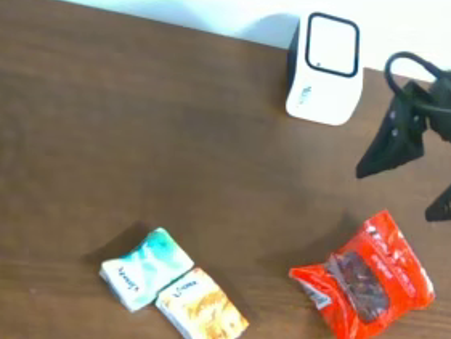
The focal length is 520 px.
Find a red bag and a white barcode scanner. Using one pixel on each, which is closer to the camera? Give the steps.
Red bag: pixel (371, 285), depth ≈ 52.4 cm
White barcode scanner: pixel (325, 71), depth ≈ 64.7 cm
Depths: 52.4 < 64.7
Closer: red bag
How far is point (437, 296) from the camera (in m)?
0.60
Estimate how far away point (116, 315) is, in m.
0.49
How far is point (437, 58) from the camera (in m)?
0.78
